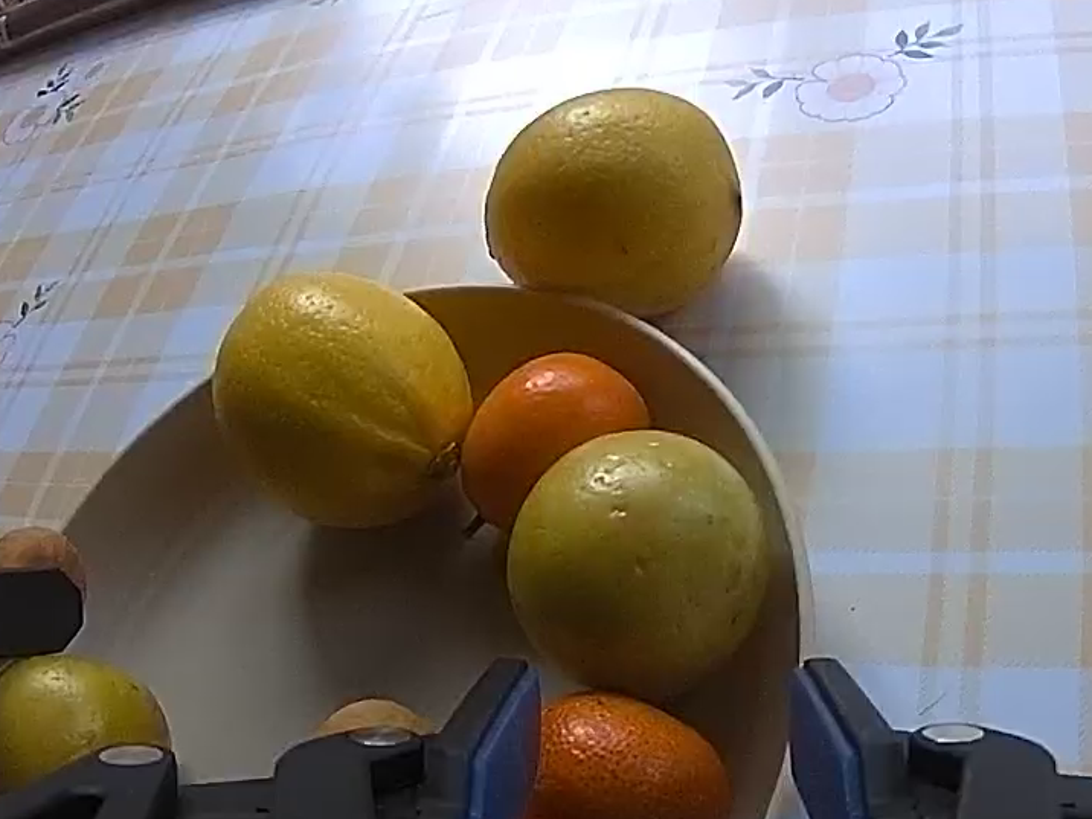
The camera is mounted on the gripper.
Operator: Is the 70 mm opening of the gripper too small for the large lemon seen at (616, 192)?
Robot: No
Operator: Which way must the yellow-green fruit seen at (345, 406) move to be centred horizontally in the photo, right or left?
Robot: Right
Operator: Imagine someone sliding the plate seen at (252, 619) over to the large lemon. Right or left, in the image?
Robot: Right
